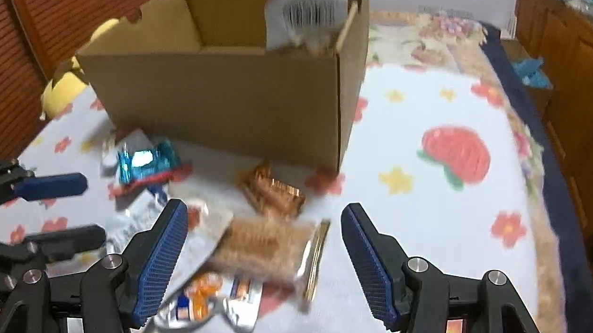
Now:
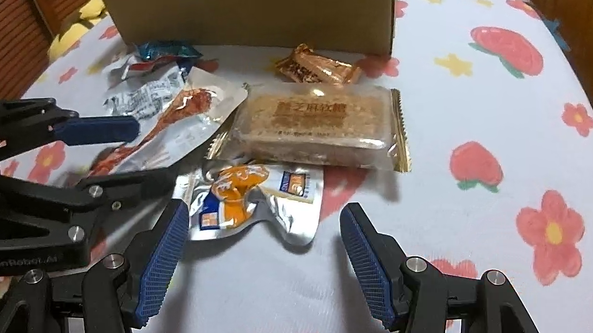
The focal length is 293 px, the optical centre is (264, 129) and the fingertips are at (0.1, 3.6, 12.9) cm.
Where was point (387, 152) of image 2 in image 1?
[303, 278]
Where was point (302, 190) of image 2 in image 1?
[246, 294]
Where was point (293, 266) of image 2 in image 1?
out of view
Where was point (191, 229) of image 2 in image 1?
[170, 318]
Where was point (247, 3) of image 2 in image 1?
[217, 121]
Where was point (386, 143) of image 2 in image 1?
[303, 272]
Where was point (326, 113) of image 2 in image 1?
[262, 245]
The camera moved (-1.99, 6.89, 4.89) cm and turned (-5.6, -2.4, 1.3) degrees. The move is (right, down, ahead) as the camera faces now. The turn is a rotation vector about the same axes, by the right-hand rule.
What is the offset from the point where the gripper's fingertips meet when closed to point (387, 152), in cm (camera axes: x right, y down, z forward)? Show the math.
In image 1: (303, 278)
Lens distortion: too large to triangulate
Depth ≈ 11.6 cm
Right of the camera ≈ 5.2 cm
Down from the camera ≈ 1.0 cm
From the fingertips = (right, down, depth) - fingertips = (5.2, 1.0, 11.6) - (0.1, 3.6, 12.9) = (5.1, -2.6, -1.3) cm
Is that point where the fingertips would close? no
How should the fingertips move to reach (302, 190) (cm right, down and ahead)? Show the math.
In image 1: (246, 294)
Lens distortion: too large to triangulate
Depth ≈ 13.2 cm
Right of the camera = (x - centre x) * depth / focal length = (302 - 264) * 13.2 / 293 = 1.7 cm
Down from the camera = (y - centre y) * depth / focal length = (190 - 129) * 13.2 / 293 = 2.7 cm
From the fingertips = (right, down, depth) - fingertips = (1.7, 2.7, 13.2) - (0.1, 3.6, 12.9) = (1.6, -0.9, 0.3) cm
Is that point where the fingertips would close? yes
